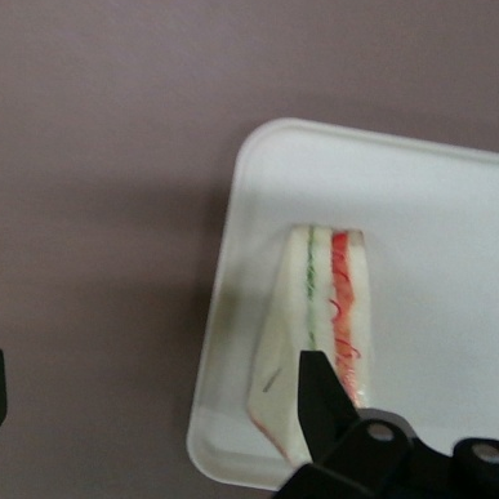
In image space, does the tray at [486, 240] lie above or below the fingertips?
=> In the picture, the tray at [486, 240] is above the fingertips.
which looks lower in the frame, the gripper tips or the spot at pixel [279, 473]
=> In the frame, the spot at pixel [279, 473] appears lower than the gripper tips.
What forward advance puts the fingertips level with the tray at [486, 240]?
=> 17.4 cm along the approach axis.
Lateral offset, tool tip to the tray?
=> About 21.3 cm right, I think.
